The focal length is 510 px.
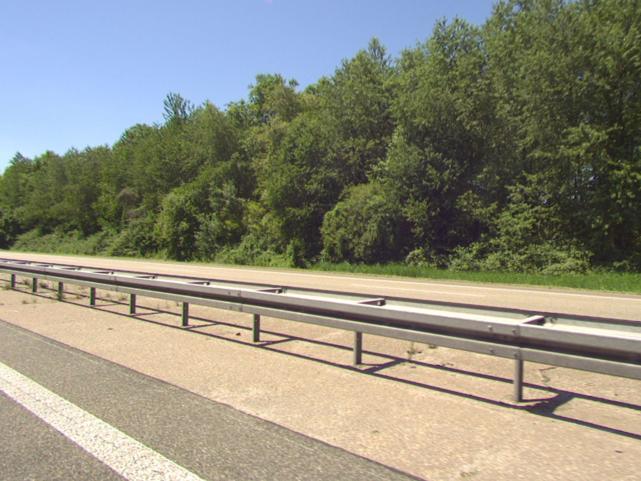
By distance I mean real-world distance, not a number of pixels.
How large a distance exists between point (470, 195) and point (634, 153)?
30.8ft

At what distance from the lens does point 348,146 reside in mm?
36518

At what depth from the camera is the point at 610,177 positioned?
24.1 m

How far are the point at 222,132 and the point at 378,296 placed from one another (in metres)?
41.3

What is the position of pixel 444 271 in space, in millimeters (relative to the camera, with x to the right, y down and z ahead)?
(7111, 1714, 28720)

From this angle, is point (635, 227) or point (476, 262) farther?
point (476, 262)

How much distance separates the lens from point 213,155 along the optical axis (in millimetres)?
53728

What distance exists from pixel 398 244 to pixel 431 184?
4494 millimetres

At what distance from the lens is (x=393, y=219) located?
1315 inches

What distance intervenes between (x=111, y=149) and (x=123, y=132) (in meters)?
8.30

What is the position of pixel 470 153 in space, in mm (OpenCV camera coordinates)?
(9433, -5264, 31059)

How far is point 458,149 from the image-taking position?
31.2 metres

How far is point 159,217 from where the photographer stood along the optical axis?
199 feet

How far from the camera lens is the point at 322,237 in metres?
36.8

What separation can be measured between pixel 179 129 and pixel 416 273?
131 ft

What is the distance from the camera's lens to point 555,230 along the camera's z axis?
2810 cm

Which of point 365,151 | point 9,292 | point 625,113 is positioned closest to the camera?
point 9,292

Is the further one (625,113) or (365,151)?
(365,151)

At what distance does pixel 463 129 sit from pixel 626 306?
18792mm

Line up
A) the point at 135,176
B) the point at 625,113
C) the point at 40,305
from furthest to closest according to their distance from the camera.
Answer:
the point at 135,176, the point at 625,113, the point at 40,305

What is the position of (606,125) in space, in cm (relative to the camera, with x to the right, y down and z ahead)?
(1417, -553, 2395)

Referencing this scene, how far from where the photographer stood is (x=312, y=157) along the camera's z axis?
130 feet

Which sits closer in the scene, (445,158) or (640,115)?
(640,115)
